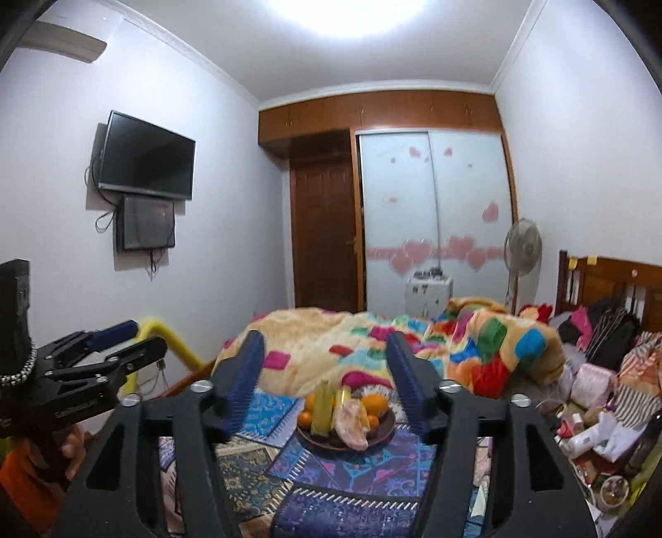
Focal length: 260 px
Estimate the camera's range to the plate located at <315, 442>. In m, please. Just the number.
0.384
please estimate depth for the spot at pixel <446, 226>
In m, please. Just the number.
2.088
Depth estimate for the spot at pixel <128, 245>, please. In m, please. Just the number.
1.045
Distance from camera: which is greater, the spot at pixel <334, 250> or the spot at pixel <498, 321>?
spot at pixel <334, 250>
which is deeper the spot at pixel <190, 463> or the spot at pixel <236, 371>
spot at pixel <236, 371>
